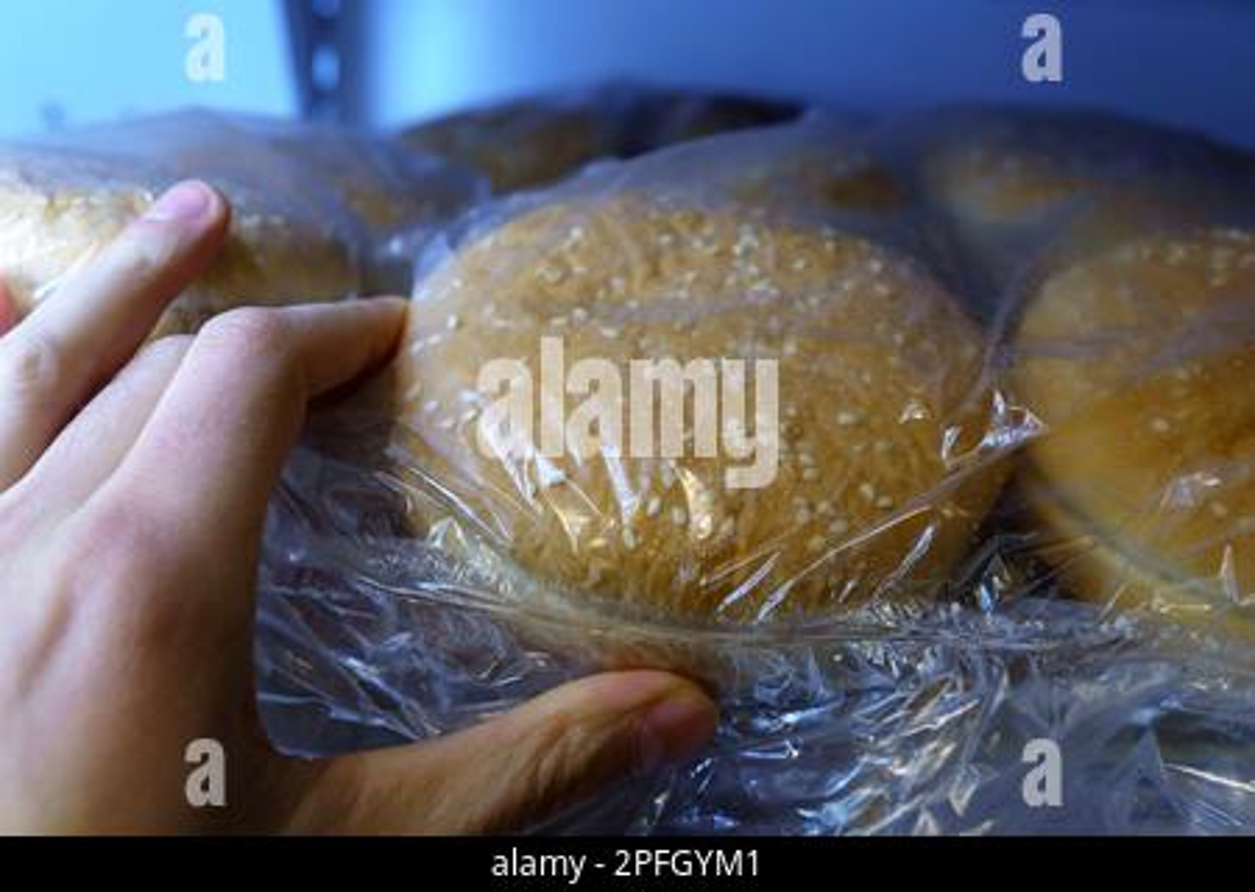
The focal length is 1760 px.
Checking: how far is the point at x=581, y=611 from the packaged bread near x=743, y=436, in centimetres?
distance from the point at x=581, y=611 to the packaged bread near x=743, y=436 is roughly 4.0 cm
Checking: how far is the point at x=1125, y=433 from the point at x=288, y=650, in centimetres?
distance from the point at x=1125, y=433 to the point at x=288, y=650 is roughly 15.3 cm
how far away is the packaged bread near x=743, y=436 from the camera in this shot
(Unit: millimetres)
Looking through the camera, the packaged bread near x=743, y=436 is about 295 mm away.
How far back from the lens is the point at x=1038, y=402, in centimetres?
From the lens, the point at x=1038, y=402 is about 31.1 cm away.
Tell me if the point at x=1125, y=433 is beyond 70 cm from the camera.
no
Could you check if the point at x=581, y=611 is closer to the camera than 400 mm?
yes
